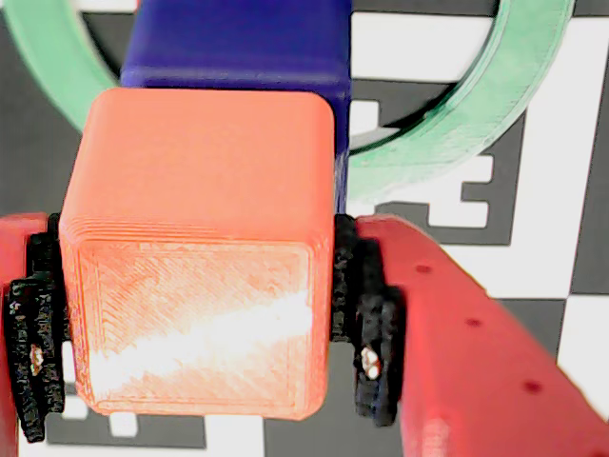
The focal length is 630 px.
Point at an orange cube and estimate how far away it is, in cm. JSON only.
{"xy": [197, 228], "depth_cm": 10.2}
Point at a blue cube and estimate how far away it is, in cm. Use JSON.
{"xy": [263, 45], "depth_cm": 13.3}
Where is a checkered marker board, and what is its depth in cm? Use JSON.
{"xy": [519, 214], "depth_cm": 22.1}
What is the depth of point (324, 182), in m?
0.112
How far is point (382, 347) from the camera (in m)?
0.100
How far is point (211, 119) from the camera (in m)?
0.116
